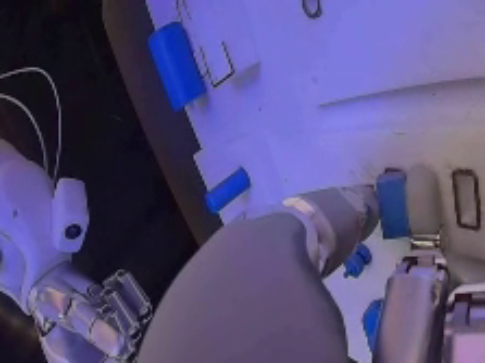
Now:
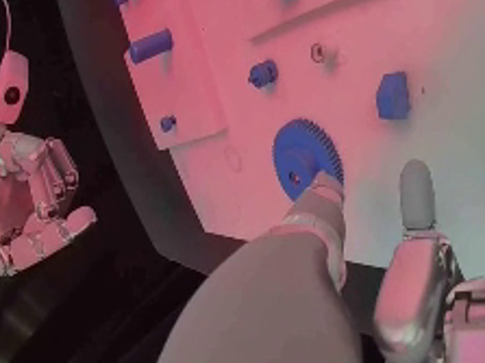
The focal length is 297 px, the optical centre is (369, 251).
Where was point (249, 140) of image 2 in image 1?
[335, 289]
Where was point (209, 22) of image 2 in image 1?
[293, 180]
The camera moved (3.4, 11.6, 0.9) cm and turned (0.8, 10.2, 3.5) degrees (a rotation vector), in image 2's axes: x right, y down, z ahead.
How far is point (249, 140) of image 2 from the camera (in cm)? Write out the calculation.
Match in image 1: (335, 289)
Lens distortion: too large to triangulate
Estimated depth ≈ 25.1 cm
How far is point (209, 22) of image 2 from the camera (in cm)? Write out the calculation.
Match in image 1: (293, 180)
Lens distortion: too large to triangulate
Estimated depth ≈ 19.7 cm
